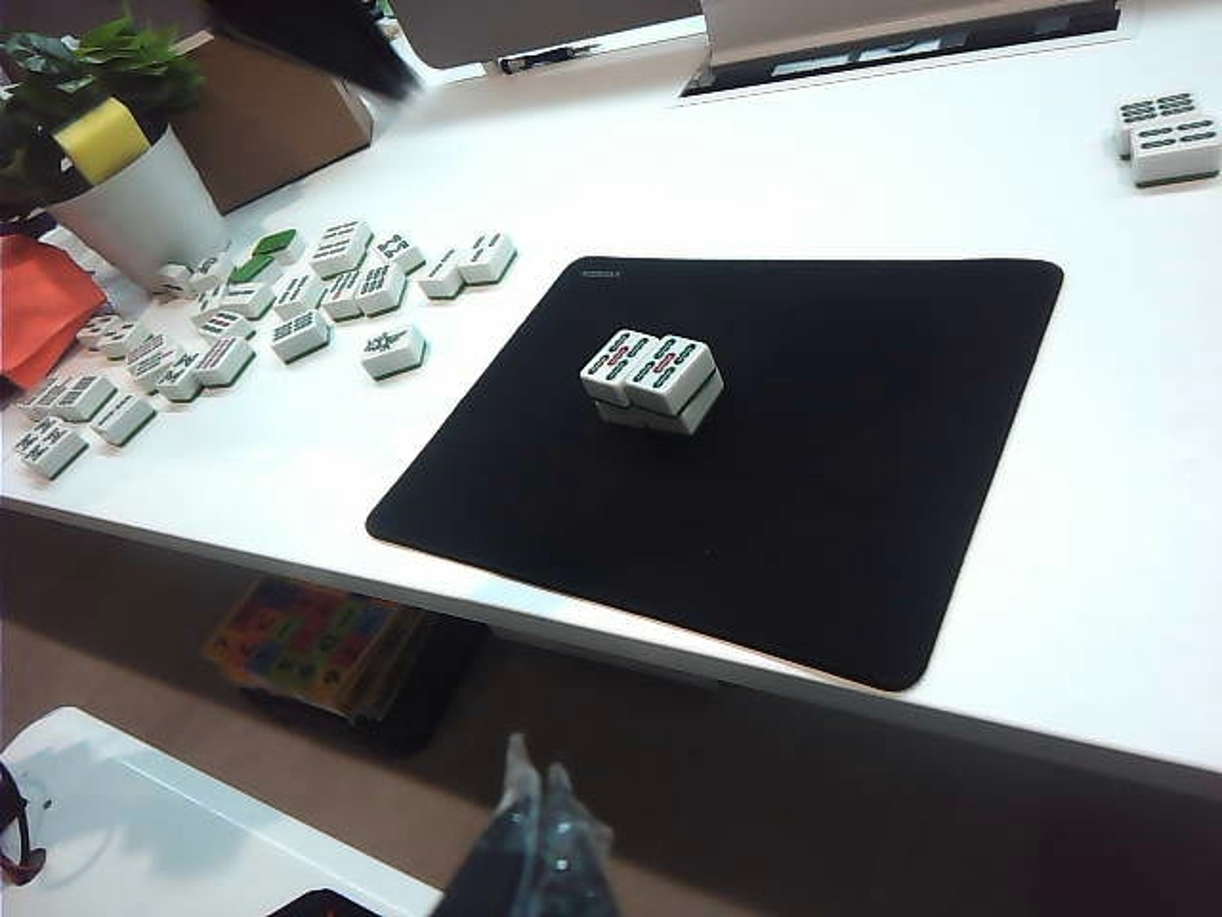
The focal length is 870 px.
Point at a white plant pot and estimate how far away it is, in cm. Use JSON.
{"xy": [149, 218], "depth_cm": 92.3}
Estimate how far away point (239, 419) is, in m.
0.731
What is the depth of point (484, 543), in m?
0.518
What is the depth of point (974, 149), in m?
0.614
